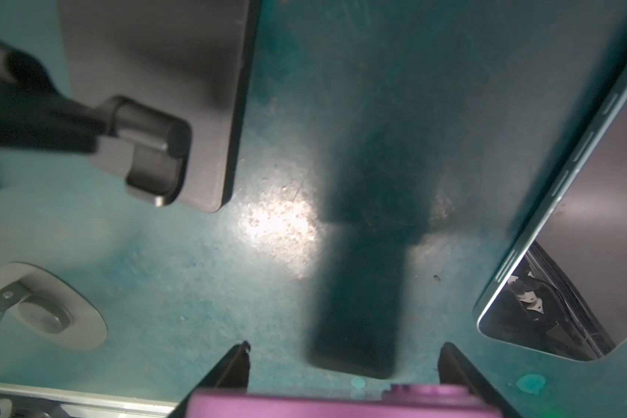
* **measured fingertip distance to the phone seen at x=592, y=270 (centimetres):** 11.9
